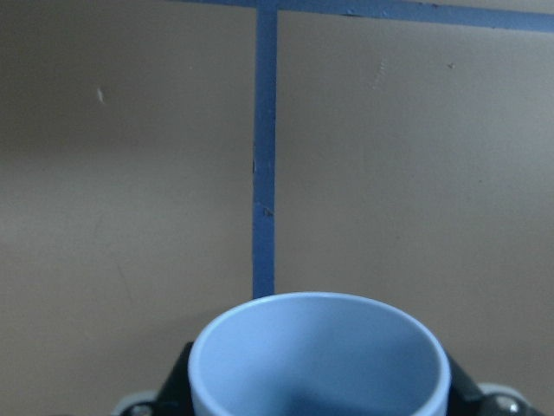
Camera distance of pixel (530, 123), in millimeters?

Roughly 205 mm.

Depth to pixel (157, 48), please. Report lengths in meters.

Around 0.184 m.

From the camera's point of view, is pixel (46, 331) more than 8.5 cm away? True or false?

true

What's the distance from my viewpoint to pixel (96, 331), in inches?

It's about 6.9 in away.

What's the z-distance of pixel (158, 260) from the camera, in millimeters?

Somewhere near 179 mm.

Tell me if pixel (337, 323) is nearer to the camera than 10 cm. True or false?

false

